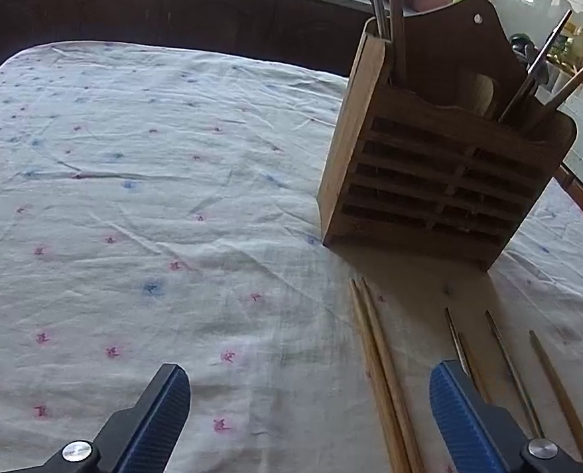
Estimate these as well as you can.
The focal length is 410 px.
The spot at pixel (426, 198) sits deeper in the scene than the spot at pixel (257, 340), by 4.7 cm.
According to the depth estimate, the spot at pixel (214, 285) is 22.9 cm from the camera.
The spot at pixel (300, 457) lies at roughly 16.3 cm from the camera.
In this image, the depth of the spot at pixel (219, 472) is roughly 15.0 cm.
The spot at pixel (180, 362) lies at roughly 18.7 cm from the camera.
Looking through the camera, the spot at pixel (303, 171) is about 34.3 cm away.
